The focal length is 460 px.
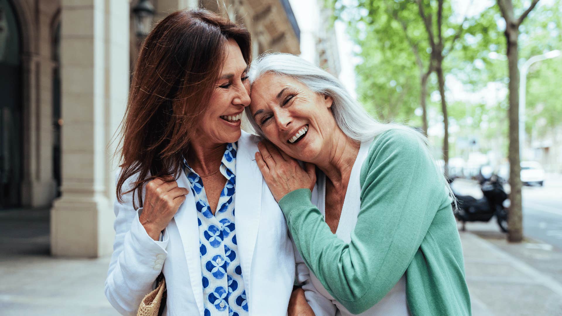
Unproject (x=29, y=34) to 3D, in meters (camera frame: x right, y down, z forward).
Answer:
(-7.94, -3.89, 14.43)

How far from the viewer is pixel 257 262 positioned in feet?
5.94

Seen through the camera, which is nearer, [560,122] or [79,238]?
[79,238]

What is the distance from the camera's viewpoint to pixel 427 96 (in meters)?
34.2

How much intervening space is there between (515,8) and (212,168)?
1812cm

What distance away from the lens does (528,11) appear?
31.9 ft

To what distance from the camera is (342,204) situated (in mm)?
2012

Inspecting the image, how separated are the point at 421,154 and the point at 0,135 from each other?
15.3 m

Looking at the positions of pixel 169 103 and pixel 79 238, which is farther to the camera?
pixel 79 238

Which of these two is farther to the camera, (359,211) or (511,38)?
(511,38)

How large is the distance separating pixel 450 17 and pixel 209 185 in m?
18.6

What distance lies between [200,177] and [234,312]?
0.59 meters

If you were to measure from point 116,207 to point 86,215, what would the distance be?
17.7ft

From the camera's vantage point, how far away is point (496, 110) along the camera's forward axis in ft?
148

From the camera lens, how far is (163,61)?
1881 millimetres

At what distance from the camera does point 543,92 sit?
44.6m

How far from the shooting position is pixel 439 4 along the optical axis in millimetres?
13383

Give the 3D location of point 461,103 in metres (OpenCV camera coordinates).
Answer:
(20.87, -6.35, 52.91)

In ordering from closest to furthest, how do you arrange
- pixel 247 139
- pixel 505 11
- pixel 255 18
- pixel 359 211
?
pixel 359 211, pixel 247 139, pixel 505 11, pixel 255 18

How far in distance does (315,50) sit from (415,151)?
27.1m

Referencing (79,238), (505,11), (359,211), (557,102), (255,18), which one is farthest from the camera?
(557,102)

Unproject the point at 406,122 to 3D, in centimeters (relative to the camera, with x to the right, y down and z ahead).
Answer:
(62, -18, 227)

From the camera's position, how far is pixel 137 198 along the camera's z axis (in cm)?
197
